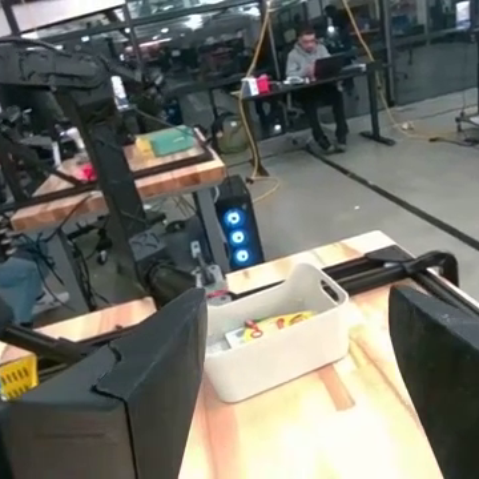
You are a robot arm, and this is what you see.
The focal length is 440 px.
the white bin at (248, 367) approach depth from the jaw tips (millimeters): 314
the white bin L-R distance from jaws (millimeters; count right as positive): -29
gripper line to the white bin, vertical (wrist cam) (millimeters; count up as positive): -257
